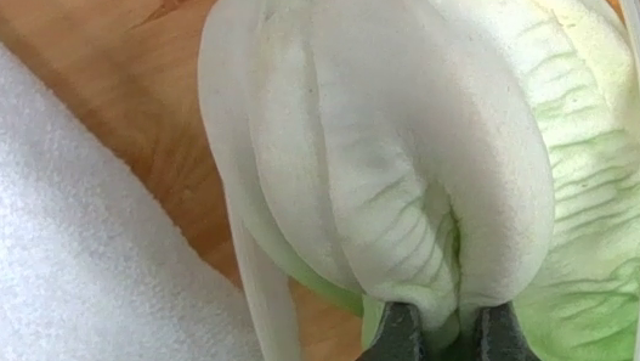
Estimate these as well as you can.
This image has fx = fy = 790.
Query: Please compare the spot at pixel (174, 112) and the spot at pixel (532, 68) and say which is nearer to the camera.
Options: the spot at pixel (174, 112) | the spot at pixel (532, 68)
Result: the spot at pixel (532, 68)
Query: What distance is the spot at pixel (185, 170) from the camera at?
Options: 7.9 centimeters | 14.8 centimeters | 27.8 centimeters | 52.2 centimeters
Result: 27.8 centimeters
Query: distance the spot at pixel (316, 6) and the spot at pixel (532, 68)
Options: 6.7 centimeters | 1.8 centimeters | 3.5 centimeters | 1.0 centimeters
Result: 3.5 centimeters
Query: Now find how far the spot at pixel (185, 170) is from the spot at pixel (174, 112).
Options: 3.8 centimeters | 13.7 centimeters | 7.2 centimeters | 2.0 centimeters
Result: 2.0 centimeters
Query: the depth at the spot at pixel (154, 116)?
Options: 27.8 centimeters | 40.5 centimeters | 59.1 centimeters | 19.0 centimeters
Result: 27.8 centimeters
